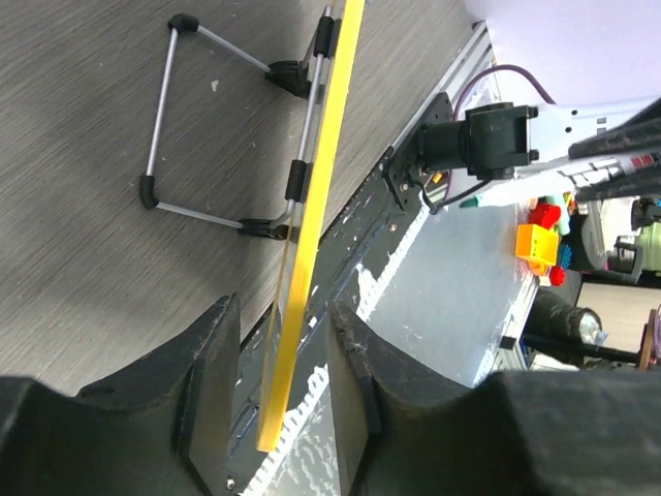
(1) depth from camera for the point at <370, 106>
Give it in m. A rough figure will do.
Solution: 0.55 meters.
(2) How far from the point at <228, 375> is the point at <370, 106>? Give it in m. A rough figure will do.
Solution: 0.48 meters.
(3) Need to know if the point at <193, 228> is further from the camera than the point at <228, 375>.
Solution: Yes.
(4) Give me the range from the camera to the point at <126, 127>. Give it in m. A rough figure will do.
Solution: 0.32 meters.
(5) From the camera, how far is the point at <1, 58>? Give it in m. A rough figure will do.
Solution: 0.25 meters.
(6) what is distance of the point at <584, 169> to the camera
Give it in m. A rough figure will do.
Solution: 0.18 meters.
